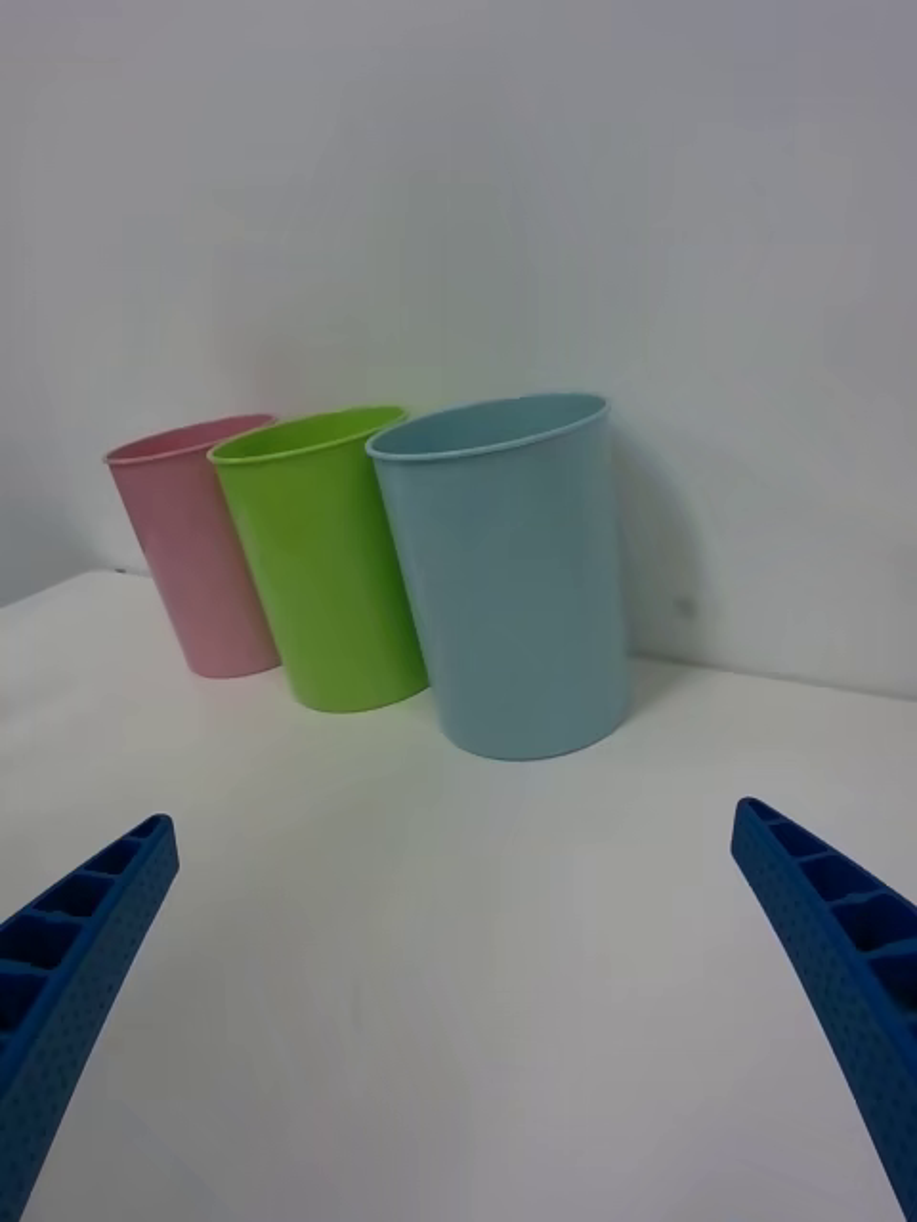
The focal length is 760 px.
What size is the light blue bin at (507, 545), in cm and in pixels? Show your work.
Real size ≈ 26.4 cm
Opposite edges: (484, 404), (531, 756)
Apparent size = √((531 − 484)² + (756 − 404)²) = 355 px
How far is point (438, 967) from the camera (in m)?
0.378
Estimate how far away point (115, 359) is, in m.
0.899
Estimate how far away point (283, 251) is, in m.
0.666
